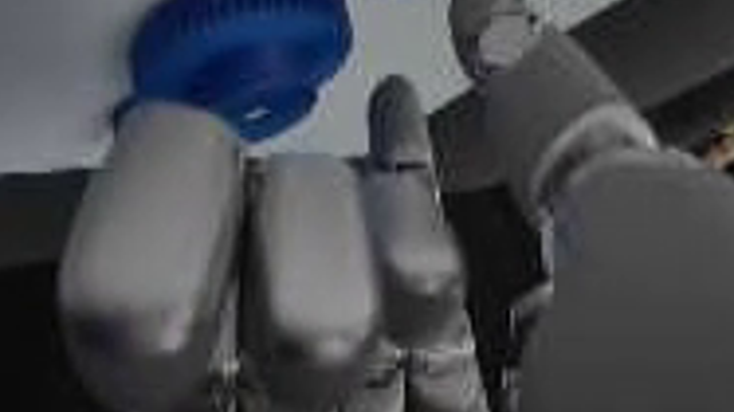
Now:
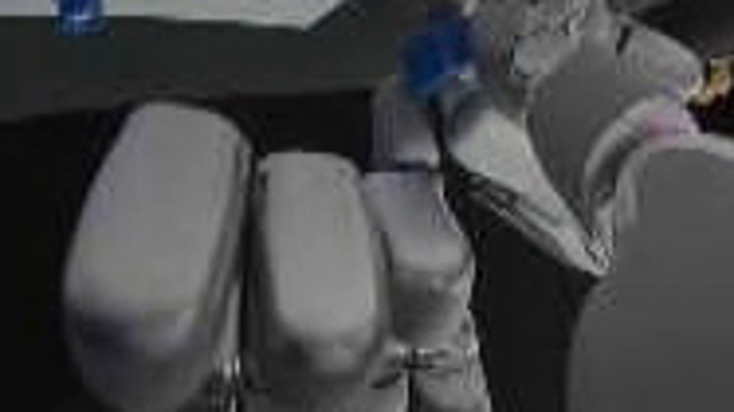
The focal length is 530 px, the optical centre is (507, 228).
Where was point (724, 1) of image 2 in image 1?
out of view
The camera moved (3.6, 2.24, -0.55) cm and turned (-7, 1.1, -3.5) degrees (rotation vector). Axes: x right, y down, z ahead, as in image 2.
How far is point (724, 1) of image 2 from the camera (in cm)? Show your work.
Match in image 1: out of view, so can't triangulate
Depth: about 120.1 cm
